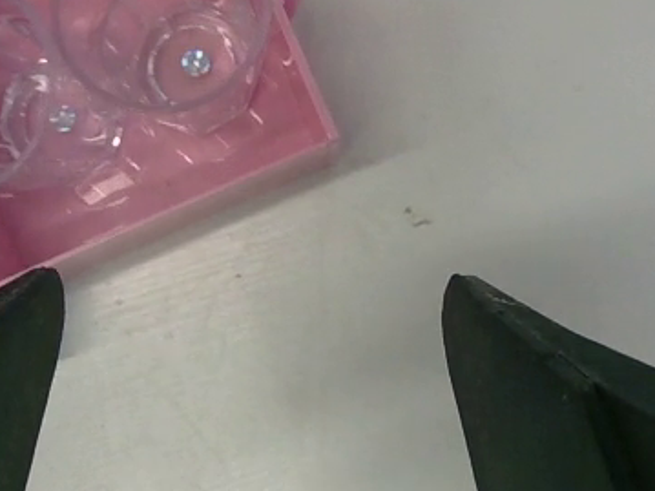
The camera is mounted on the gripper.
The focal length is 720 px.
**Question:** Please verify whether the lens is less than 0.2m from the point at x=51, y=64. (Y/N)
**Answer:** N

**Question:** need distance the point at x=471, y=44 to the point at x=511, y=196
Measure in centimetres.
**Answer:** roughly 7.7cm

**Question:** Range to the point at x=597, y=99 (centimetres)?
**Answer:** roughly 35.3cm

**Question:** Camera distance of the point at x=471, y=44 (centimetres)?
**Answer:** roughly 35.3cm

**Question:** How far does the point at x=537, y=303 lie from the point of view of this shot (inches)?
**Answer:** roughly 13.8in

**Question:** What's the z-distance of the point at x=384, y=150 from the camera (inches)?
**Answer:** roughly 13.9in

